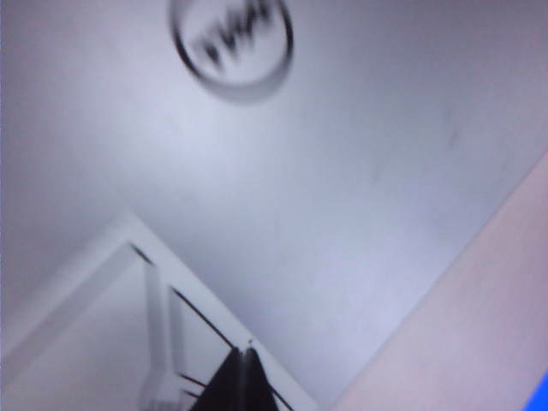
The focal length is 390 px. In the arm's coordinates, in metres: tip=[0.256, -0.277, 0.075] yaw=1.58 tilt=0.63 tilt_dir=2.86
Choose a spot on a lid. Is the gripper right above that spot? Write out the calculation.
Lid: pixel (343, 172)
Where the gripper would land: (231, 330)
Offset right in the picture: about 0.036 m
Offset up in the picture: about 0.054 m
Picture right, in the arm's axes = (cos(yaw), sin(yaw)) = (cos(1.58), sin(1.58)) = (-0.009, 1.000)
Picture up, in the arm's axes = (-sin(yaw), cos(yaw)) = (-1.000, -0.009)
Move = offset right * picture right + offset up * picture up = 0.036 * (-0.009, 1.000) + 0.054 * (-1.000, -0.009) = (-0.054, 0.036) m
Target = tip + move = (0.256, -0.277) + (-0.054, 0.036) = (0.202, -0.241) m
Distance to move = sqrt((-0.054)^2 + 0.036^2) = 0.065 m
Lined up (within 0.02 m)? 0.065 >= 0.02, so no
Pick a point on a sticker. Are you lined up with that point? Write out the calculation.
Sticker: pixel (233, 43)
Where the gripper would land: (231, 330)
Offset right in the picture: about -0.004 m
Offset up in the picture: about 0.089 m
Picture right, in the arm's axes = (cos(yaw), sin(yaw)) = (cos(1.58), sin(1.58)) = (-0.009, 1.000)
Picture up, in the arm's axes = (-sin(yaw), cos(yaw)) = (-1.000, -0.009)
Move = offset right * picture right + offset up * picture up = -0.004 * (-0.009, 1.000) + 0.089 * (-1.000, -0.009) = (-0.089, -0.005) m
Target = tip + move = (0.256, -0.277) + (-0.089, -0.005) = (0.167, -0.282) m
Distance to move = sqrt((-0.089)^2 + (-0.005)^2) = 0.089 m
Lined up (within 0.02 m)? 0.089 >= 0.02, so no
